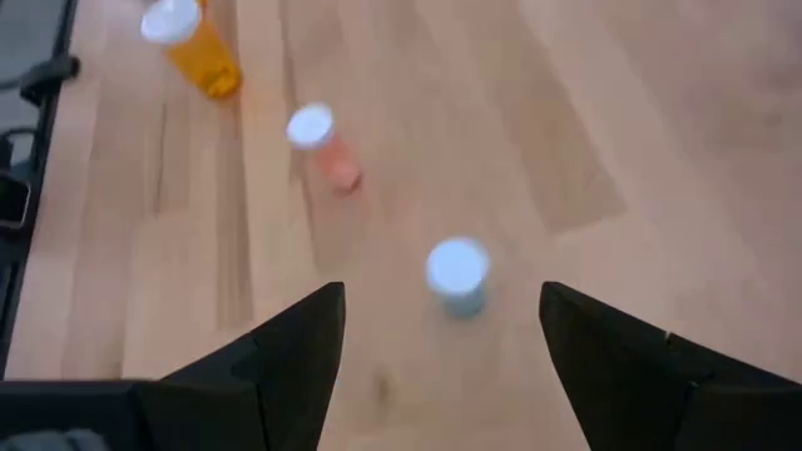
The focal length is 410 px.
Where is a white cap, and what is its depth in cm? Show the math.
Position in the image: (310, 127)
Edge pixels: (294, 145), (329, 109)
Span in pixels = sqrt((329 - 294)^2 + (145 - 109)^2) = 50 px
Physical span ≈ 2.8 cm
Distance = focal length * physical span / span in pixels = 410 * 2.8 / 50 = 23.0 cm
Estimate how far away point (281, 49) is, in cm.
34.6
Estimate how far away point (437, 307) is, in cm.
23.5
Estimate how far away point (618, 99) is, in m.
0.264
